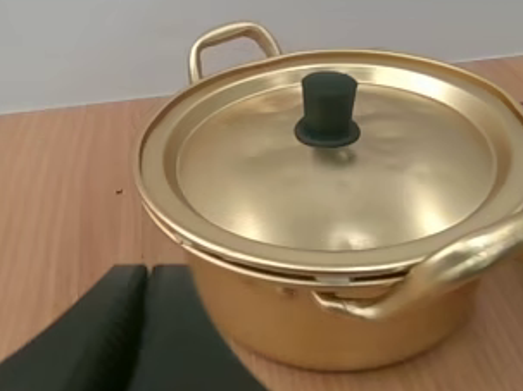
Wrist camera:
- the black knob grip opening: 2.0 cm
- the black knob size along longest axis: 3.2 cm
